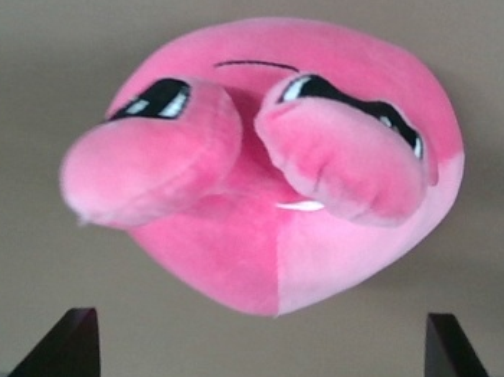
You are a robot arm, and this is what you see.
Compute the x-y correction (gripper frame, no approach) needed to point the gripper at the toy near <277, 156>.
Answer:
It's 3 millimeters right and 48 millimeters up in the gripper's frame.
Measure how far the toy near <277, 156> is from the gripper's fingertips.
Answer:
The gap is 50 millimeters.
